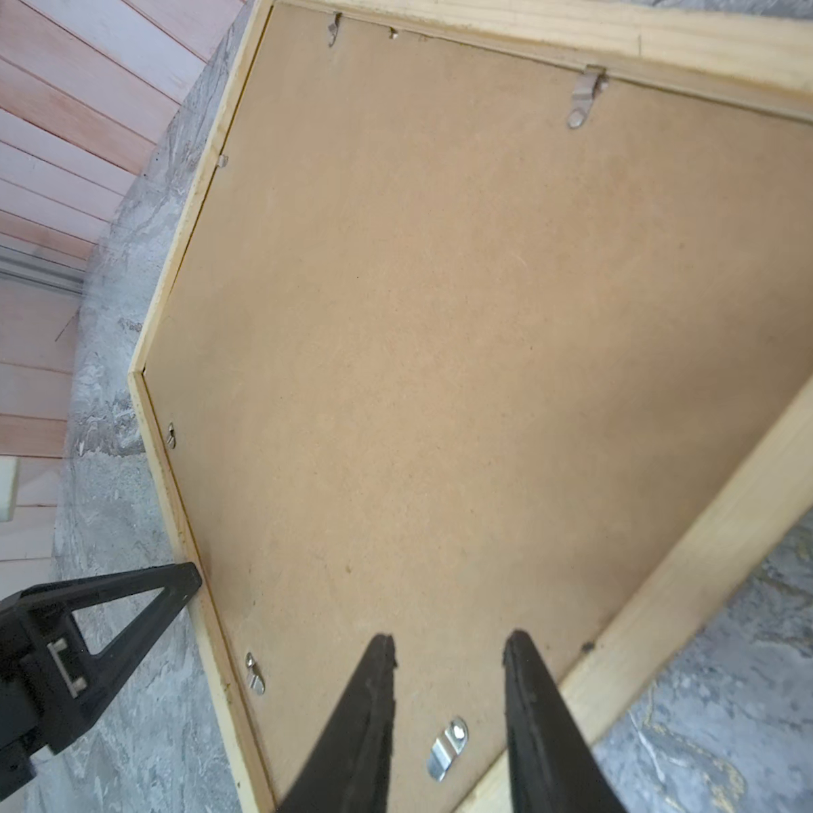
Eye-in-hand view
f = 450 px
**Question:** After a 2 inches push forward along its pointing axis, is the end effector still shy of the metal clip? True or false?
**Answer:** False.

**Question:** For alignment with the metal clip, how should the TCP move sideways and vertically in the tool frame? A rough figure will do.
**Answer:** Right by 0 inches and down by 3 inches.

